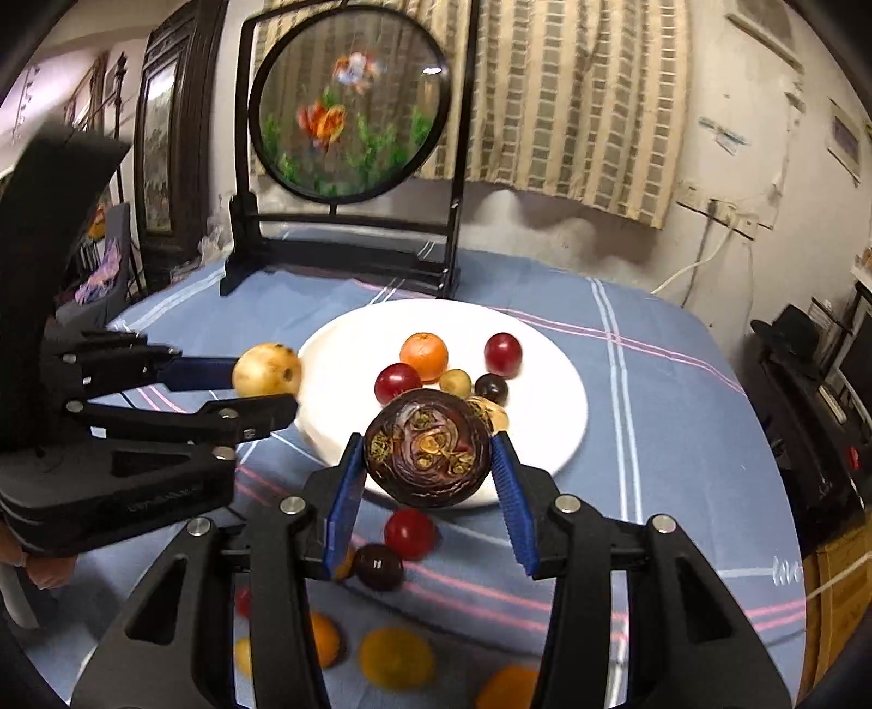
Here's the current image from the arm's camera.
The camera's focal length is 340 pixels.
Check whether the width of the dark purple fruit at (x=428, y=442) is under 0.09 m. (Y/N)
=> Y
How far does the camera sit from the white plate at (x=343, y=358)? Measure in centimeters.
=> 32.0 cm
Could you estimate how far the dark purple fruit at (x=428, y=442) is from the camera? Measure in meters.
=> 0.106 m
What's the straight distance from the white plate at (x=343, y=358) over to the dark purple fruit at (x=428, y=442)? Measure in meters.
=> 0.232 m
